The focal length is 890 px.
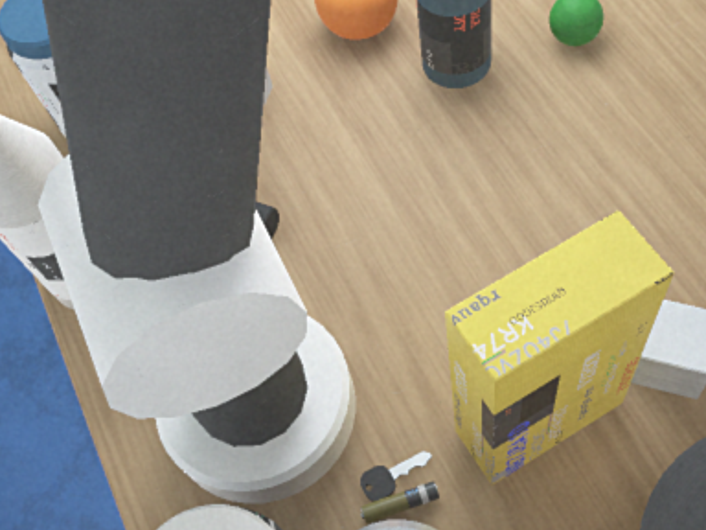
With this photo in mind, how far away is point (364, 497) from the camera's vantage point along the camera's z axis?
1.667 ft

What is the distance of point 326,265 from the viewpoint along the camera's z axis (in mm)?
587

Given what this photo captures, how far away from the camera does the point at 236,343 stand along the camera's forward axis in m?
0.363

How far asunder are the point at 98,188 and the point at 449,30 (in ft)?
1.157

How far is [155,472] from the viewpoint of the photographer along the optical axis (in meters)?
0.533

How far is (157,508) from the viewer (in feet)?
1.711

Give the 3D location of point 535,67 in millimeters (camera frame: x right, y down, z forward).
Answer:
(133, -144, 645)

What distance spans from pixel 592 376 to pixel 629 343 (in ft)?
0.084

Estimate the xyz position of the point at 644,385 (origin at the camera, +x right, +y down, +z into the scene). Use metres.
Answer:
(0.173, 0.071, 0.516)

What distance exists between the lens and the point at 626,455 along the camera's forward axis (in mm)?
500

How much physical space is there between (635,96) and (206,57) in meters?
0.441

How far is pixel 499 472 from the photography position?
1.592ft

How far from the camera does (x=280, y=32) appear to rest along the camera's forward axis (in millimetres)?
693
